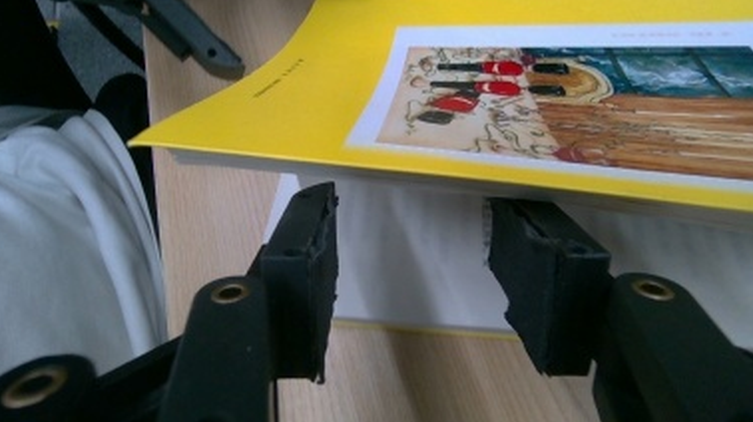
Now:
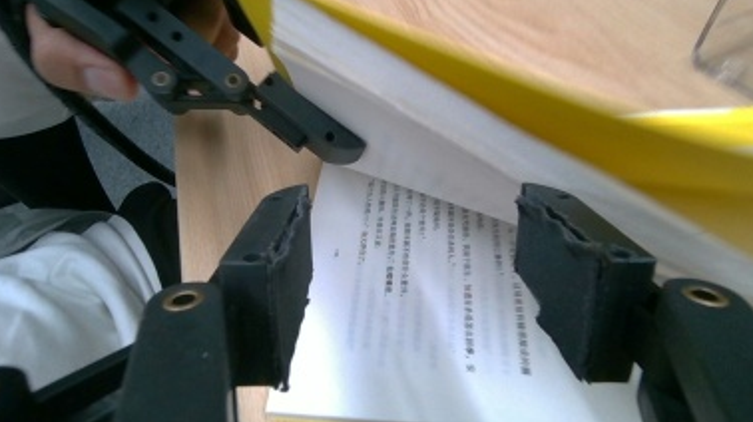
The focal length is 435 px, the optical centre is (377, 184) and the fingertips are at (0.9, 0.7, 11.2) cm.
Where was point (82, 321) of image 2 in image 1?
[49, 213]
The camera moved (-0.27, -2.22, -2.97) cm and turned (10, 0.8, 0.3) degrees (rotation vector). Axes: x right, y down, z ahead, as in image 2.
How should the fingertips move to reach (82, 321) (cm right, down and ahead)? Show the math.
In image 1: (49, 213)
Lens distortion: small
Corrected for the turn = (49, 213) rotated by (-10, -0.8, -0.3) degrees = (30, 294)
Parallax in x = 30 - 82 = -52 px
Pixels from centre = 30 - 377 = -347 px
Depth = (focal length * move right - pixels from centre * move ahead) / parallax = (435 * (-0.27) - (-347) * (-2.97)) / (-52) = (-117.45 - 1030.59) / (-52) = -1148.04 / (-52) = 22.1 cm
Right of the camera: about -15.2 cm
Down from the camera: about 7.0 cm
From the fingertips = (right, down, depth) - fingertips = (-15.2, 7.0, 22.1) - (0.9, 0.7, 11.2) = (-16.1, 6.3, 10.9) cm
Between the fingers? no
